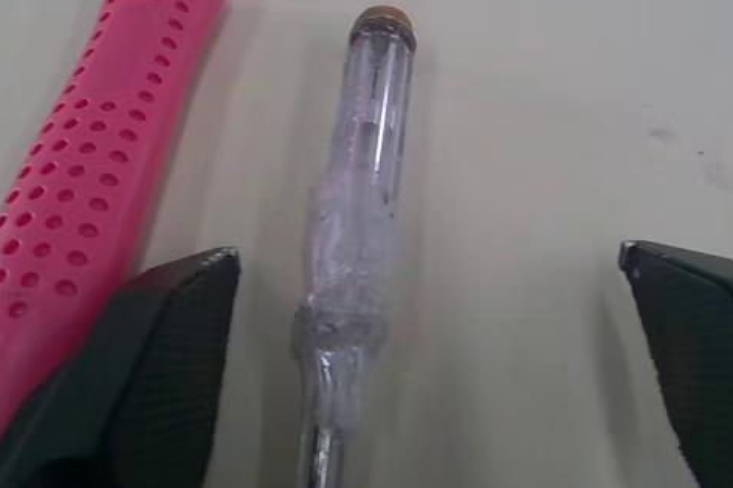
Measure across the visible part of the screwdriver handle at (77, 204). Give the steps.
True size ≈ 2.3 cm
Edge pixels: (15, 175), (137, 233)
Size in the image = √((137 − 15)² + (233 − 175)²) = 135 px
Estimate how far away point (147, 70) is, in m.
0.115
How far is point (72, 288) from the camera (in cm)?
9.2
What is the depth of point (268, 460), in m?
0.088
